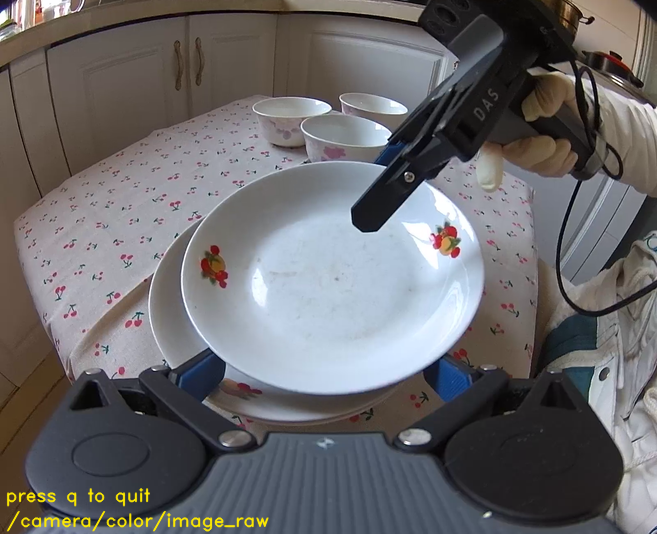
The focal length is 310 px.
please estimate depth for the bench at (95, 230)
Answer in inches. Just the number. 9.9
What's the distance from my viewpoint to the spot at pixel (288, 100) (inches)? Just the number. 16.3
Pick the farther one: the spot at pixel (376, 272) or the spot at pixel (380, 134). spot at pixel (380, 134)
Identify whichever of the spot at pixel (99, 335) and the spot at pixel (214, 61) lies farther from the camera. spot at pixel (214, 61)
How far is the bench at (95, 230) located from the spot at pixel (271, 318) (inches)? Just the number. 9.2
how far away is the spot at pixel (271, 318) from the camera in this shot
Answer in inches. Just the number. 7.0
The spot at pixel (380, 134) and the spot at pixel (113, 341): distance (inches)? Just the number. 14.0
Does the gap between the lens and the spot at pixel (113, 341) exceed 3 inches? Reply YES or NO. YES
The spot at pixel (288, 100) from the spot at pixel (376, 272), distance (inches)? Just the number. 14.0
